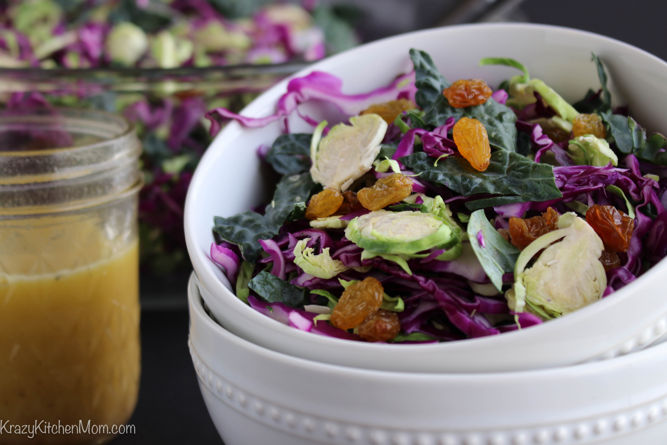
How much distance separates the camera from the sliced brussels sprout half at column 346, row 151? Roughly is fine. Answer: 237 mm
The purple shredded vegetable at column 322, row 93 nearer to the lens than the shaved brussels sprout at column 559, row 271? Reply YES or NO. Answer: NO
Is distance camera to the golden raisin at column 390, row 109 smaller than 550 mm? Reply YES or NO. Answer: YES
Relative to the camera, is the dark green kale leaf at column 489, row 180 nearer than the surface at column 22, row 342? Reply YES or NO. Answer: YES
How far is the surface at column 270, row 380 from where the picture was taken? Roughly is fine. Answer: 183 mm
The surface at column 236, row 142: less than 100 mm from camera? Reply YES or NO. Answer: NO
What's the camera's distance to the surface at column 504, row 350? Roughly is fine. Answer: 173 mm
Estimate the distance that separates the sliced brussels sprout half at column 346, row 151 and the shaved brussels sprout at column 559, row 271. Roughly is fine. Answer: 75 mm
